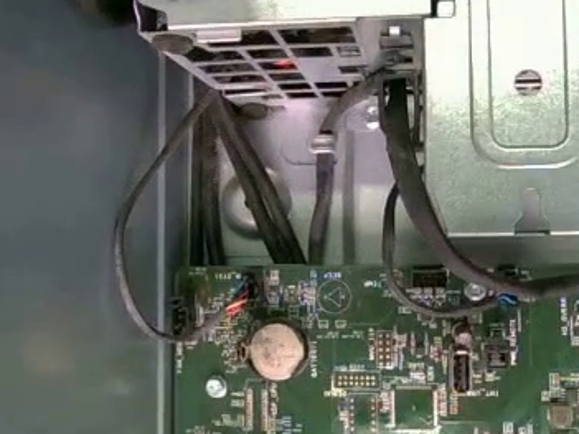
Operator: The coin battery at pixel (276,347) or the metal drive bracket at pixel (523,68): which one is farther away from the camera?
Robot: the coin battery
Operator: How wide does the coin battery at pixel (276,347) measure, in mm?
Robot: 22 millimetres
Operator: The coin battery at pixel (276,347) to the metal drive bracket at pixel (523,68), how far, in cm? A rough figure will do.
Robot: 13 centimetres
